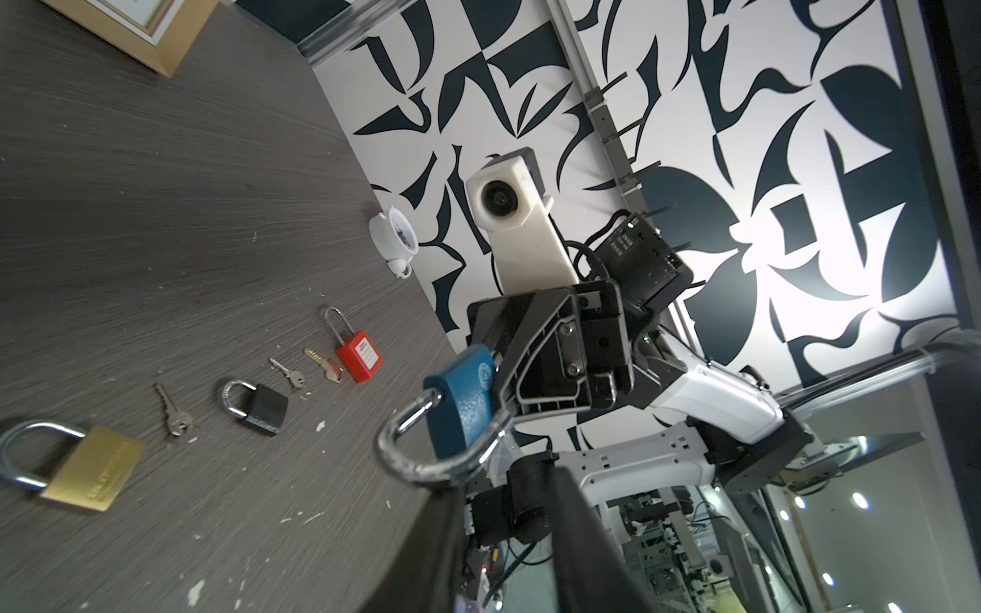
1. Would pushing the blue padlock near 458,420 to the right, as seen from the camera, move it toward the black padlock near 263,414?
No
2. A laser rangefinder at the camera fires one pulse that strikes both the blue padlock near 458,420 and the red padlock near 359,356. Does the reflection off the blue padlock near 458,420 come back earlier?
Yes
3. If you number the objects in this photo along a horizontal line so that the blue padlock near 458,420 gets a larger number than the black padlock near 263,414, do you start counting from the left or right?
Left
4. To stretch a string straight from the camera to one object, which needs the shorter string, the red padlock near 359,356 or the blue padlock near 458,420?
The blue padlock
